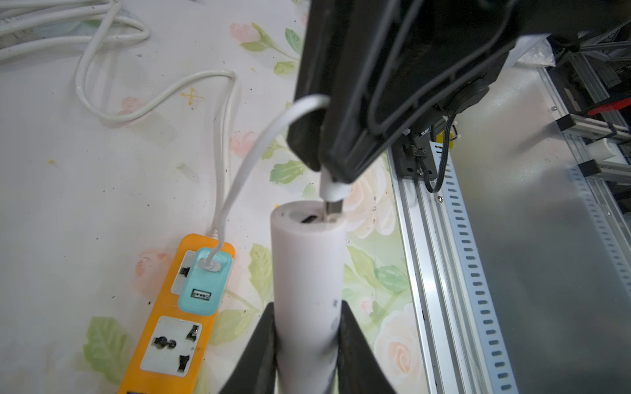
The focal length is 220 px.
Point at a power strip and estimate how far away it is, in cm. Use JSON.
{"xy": [163, 370], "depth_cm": 16.6}
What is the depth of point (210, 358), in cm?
20.1
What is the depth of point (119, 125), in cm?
24.8
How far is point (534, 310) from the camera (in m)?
0.324
